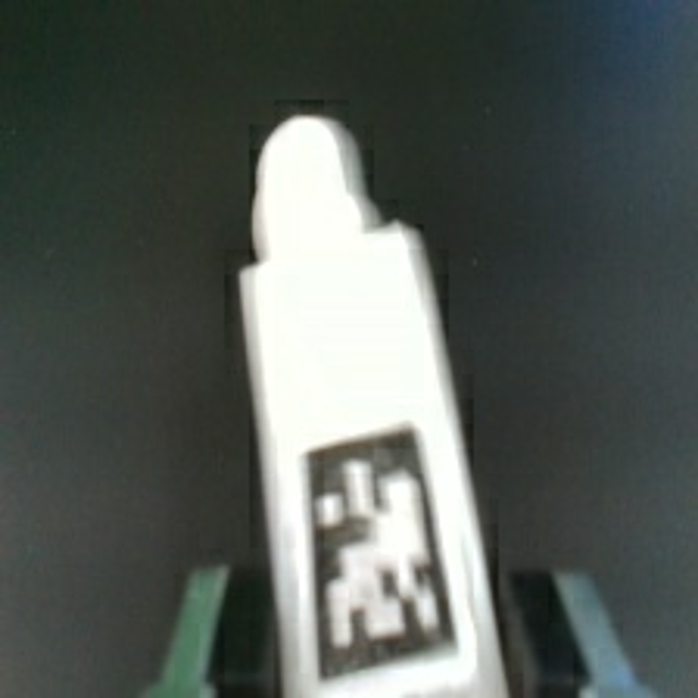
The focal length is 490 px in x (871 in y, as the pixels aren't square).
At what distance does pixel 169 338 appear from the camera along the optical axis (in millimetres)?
119

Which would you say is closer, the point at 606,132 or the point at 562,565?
the point at 562,565

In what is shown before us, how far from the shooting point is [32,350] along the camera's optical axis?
117mm

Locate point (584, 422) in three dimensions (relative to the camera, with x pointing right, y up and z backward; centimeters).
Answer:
(5.4, -1.0, -11.7)

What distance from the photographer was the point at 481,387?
11.9 centimetres

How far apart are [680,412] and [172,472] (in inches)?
4.68

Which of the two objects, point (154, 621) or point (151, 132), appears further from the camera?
point (151, 132)

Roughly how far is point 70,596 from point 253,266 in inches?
2.27

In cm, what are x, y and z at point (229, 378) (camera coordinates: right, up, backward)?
(-3.0, -0.5, -11.7)

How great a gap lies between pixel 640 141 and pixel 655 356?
44 millimetres

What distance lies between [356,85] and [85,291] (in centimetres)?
8.2

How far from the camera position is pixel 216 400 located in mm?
115

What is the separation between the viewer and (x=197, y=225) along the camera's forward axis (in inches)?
5.16

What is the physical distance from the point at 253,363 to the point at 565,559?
0.244 feet

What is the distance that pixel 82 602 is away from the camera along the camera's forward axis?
99 millimetres

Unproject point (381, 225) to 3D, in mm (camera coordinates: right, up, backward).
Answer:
(8, 18, -133)

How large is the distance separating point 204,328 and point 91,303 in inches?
1.10

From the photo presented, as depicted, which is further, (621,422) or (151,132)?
(151,132)

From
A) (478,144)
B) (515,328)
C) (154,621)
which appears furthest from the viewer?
(478,144)

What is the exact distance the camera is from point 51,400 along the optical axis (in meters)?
0.113

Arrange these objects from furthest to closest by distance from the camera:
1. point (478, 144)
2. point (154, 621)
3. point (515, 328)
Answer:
1. point (478, 144)
2. point (515, 328)
3. point (154, 621)

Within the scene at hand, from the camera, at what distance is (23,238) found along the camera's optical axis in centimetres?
12.7

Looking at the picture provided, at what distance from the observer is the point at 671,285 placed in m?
0.131
